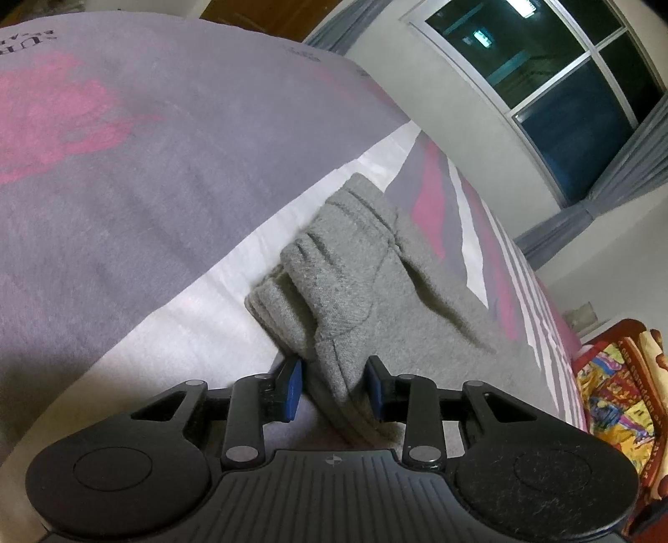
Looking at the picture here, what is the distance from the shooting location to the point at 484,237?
0.618 m

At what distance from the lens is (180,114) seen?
6.16 inches

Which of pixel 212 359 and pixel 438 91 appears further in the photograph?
pixel 438 91

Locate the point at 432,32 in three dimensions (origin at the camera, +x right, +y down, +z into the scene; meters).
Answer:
(0.556, -1.502, 1.276)

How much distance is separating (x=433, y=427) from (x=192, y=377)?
0.272 ft

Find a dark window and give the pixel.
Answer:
(555, 79)

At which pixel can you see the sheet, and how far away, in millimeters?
[125,175], 112 millimeters

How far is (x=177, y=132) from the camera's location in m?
0.149

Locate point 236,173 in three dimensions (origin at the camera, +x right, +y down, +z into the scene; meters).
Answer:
(-0.059, -0.070, 0.169)

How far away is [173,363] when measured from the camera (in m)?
0.097

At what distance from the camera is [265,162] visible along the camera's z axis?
196 mm

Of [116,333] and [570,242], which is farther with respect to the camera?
[570,242]

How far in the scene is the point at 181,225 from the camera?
0.126m

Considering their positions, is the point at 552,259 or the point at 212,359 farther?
the point at 552,259

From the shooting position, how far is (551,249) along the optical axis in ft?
5.693

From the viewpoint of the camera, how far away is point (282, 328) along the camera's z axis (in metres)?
0.130

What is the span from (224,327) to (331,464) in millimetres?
78

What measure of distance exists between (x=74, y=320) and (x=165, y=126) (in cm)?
12.7

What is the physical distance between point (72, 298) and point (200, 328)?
0.052 metres
